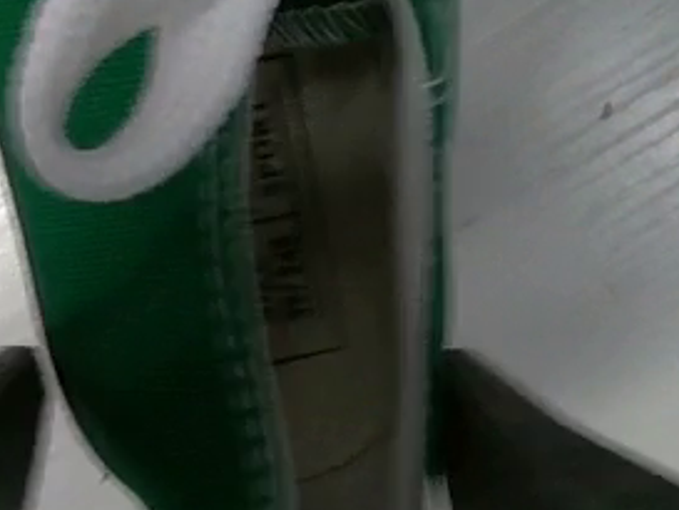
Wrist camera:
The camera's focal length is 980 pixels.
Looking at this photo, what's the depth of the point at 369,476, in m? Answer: 0.119
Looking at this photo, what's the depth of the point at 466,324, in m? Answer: 0.185
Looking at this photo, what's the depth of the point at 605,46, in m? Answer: 0.170
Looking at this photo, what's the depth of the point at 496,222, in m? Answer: 0.180
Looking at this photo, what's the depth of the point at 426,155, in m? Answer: 0.106
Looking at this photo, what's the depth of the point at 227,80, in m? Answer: 0.074
